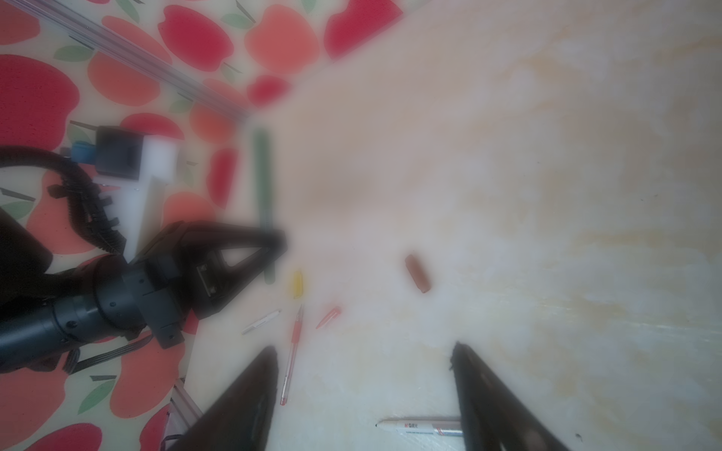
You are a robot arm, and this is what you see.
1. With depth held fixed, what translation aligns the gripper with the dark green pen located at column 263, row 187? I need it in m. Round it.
Left: 0.08 metres / up: 0.02 metres
